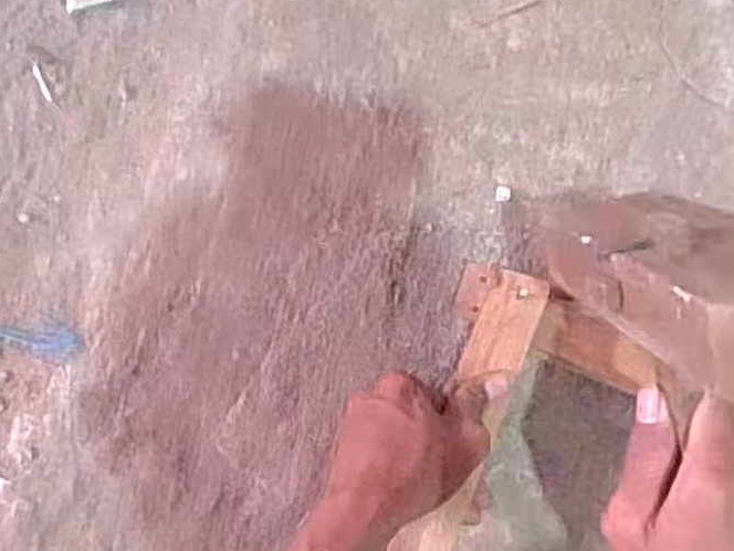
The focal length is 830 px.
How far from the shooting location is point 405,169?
1.815 feet

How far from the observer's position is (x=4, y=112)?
54.7 centimetres

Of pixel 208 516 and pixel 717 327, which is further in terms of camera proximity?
pixel 208 516

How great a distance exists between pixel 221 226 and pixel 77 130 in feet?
0.40

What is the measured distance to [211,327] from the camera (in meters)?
0.53

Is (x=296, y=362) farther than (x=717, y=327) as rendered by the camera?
Yes

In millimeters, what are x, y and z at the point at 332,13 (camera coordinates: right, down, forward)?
(-25, -177, 556)

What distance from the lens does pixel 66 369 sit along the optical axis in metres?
0.53

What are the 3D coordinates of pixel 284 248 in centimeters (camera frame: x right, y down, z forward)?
(-5.5, -1.7, 53.7)

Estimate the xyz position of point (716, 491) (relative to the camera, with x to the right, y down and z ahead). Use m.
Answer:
(0.144, 0.090, 0.359)

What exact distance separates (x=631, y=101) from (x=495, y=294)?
0.17 metres

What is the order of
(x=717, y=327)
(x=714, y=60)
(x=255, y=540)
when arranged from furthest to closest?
(x=714, y=60), (x=255, y=540), (x=717, y=327)

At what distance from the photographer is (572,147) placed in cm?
56.9

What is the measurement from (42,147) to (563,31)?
0.36 m

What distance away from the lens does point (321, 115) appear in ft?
1.80

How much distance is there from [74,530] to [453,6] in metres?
0.43

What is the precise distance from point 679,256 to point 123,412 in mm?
344

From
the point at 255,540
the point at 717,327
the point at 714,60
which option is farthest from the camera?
the point at 714,60

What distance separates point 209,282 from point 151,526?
0.524 feet

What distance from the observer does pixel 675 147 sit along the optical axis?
574 millimetres

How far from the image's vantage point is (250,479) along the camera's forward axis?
52.4cm

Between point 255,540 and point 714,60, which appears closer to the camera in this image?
point 255,540

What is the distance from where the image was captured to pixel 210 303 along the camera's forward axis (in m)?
0.53
